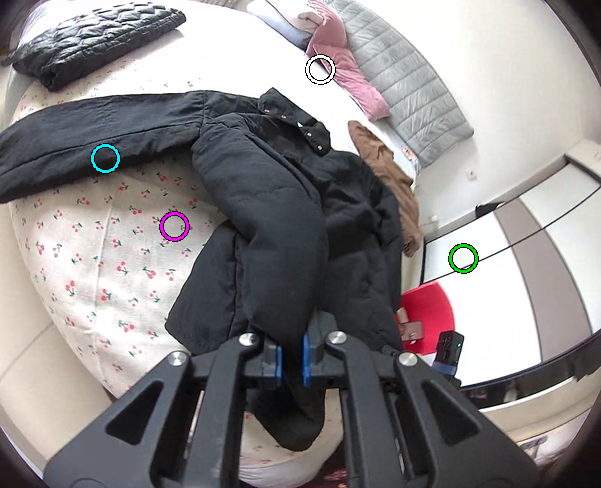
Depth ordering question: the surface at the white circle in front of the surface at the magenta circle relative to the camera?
no
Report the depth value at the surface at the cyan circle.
8.2 in
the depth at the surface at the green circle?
54.1 in
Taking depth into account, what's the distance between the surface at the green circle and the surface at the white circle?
66.2 in
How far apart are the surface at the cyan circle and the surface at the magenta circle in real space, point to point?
5.5 in
